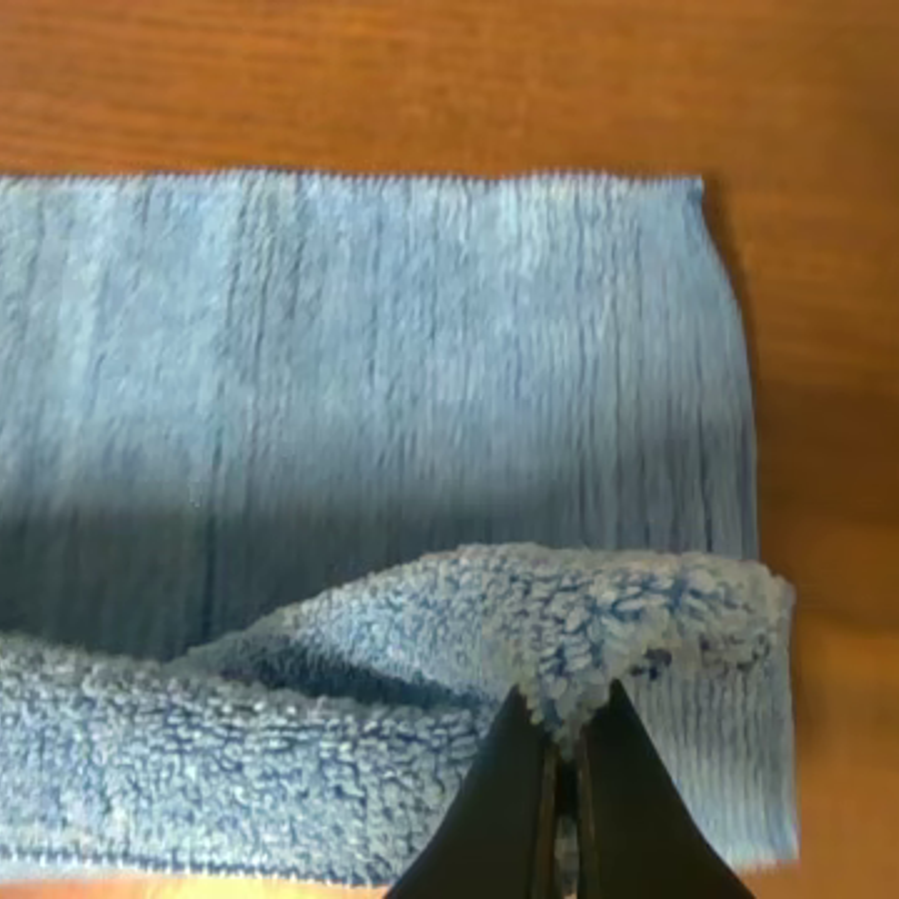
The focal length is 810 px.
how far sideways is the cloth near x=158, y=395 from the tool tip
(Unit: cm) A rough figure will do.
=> 10 cm to the left
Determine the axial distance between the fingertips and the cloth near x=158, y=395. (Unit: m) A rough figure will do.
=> roughly 0.12 m
